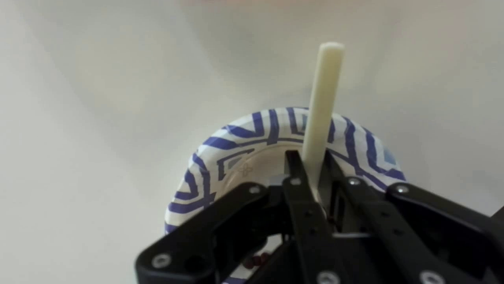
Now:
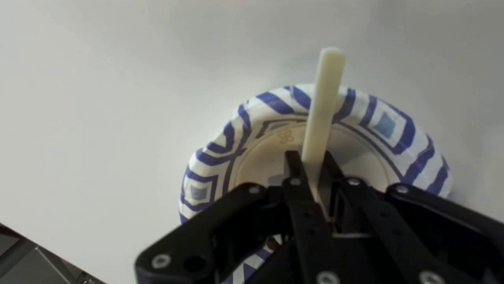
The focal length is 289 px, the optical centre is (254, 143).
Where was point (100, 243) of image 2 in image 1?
out of view
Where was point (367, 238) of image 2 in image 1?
on the gripper
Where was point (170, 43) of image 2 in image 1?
[69, 92]
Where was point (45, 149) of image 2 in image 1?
out of view
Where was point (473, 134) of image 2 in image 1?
hidden
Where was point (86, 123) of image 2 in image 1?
out of view
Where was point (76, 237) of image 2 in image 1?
out of view
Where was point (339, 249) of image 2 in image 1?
on the gripper
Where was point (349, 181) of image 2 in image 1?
on the gripper
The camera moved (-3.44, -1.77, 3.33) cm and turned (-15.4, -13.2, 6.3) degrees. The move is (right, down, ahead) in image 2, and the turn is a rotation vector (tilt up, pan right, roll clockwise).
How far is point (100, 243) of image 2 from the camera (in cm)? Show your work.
Match in image 1: out of view, so can't triangulate
Depth by eye ~ 24.9 cm
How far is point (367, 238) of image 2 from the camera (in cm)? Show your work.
Match in image 1: it moves with the camera, so can't triangulate
Depth by eye ~ 9.4 cm
